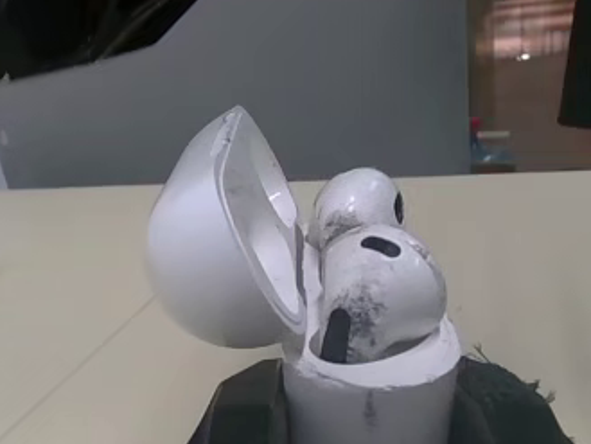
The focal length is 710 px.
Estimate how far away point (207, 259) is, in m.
0.074
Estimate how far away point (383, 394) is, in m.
0.074
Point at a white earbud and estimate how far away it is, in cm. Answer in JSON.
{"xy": [385, 290], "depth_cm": 7.6}
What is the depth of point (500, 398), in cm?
7.5
